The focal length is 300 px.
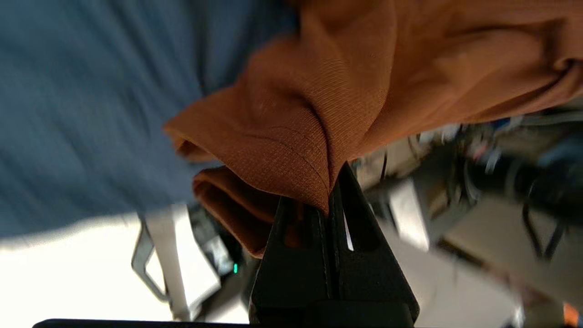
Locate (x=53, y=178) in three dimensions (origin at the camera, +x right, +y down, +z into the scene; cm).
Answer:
(-16.4, 0.7, 20.3)

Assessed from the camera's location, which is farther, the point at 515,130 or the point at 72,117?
the point at 515,130

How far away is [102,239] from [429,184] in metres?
0.63

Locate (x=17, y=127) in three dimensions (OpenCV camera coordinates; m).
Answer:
(-0.169, -0.025, 0.182)

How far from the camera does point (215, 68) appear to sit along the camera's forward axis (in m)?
0.23

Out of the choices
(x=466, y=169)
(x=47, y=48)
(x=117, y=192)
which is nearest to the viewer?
(x=47, y=48)

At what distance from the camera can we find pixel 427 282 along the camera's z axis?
284 mm

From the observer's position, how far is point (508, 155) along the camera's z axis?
0.46 m

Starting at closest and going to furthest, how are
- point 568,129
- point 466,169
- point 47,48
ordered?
point 47,48 → point 466,169 → point 568,129

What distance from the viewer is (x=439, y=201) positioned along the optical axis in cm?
49.9

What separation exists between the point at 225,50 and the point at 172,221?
47.5 cm

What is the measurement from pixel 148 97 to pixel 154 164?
0.06m

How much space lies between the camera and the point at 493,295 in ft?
0.82

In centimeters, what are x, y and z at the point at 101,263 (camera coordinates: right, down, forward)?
(-39.0, 19.4, 60.4)

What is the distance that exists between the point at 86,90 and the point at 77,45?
0.03 m

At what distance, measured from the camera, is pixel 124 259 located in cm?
62.3

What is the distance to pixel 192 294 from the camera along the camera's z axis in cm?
67.5

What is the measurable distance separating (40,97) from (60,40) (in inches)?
1.48

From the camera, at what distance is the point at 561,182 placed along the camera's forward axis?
15.89 inches

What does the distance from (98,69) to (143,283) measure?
1.956 feet

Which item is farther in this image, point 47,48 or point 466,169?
point 466,169

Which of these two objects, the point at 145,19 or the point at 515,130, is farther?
the point at 515,130

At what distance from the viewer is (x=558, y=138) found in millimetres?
998
